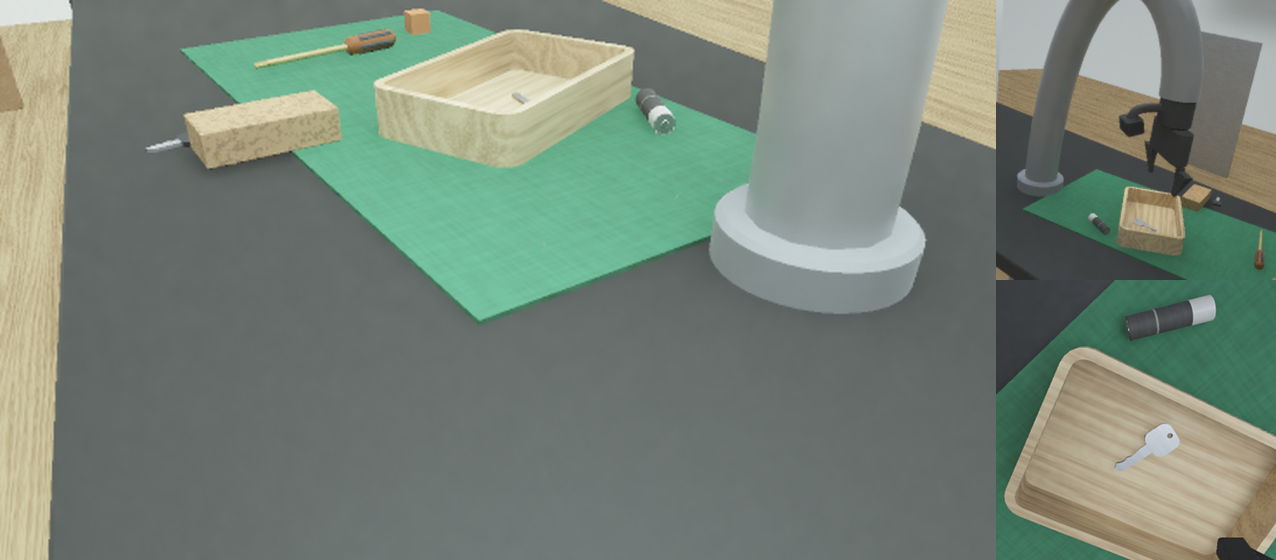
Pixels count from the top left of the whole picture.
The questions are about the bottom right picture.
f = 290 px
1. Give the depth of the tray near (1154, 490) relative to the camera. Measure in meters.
0.209
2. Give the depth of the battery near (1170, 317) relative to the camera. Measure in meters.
0.168
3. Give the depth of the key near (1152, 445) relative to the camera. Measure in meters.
0.197
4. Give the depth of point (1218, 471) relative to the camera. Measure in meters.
0.212
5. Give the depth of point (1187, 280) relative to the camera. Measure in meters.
0.178
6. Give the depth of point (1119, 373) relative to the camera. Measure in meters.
0.155
